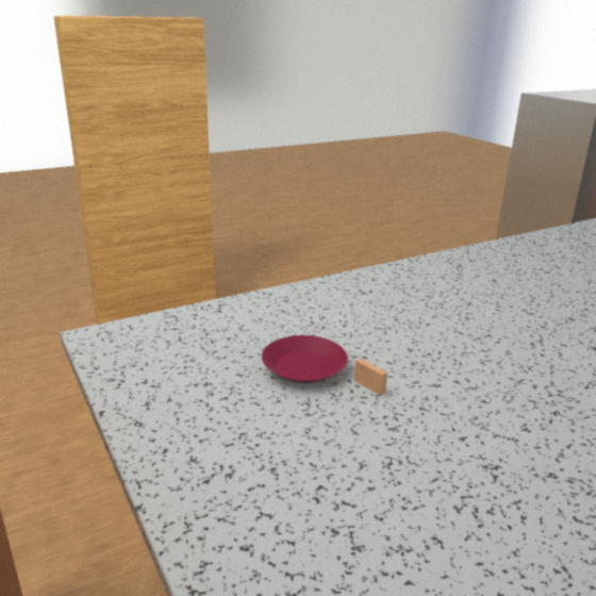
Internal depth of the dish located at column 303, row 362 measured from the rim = 2 cm
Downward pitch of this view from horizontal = 26°
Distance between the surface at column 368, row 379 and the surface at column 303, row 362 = 13 cm
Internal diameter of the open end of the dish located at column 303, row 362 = 14 cm
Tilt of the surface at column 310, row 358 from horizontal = 1°
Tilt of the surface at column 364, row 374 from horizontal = 90°
